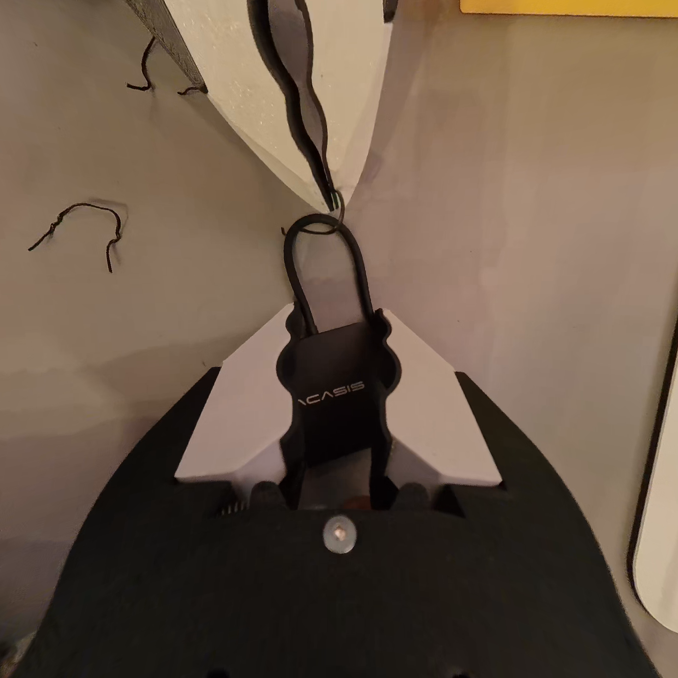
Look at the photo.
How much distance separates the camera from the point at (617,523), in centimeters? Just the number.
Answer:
15.1
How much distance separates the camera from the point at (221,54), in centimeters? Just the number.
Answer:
8.6
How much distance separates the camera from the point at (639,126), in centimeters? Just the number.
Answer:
16.6
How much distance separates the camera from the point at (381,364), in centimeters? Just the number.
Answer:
10.9
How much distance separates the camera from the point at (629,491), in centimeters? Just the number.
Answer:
15.2
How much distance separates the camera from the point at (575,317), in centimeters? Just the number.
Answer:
15.8
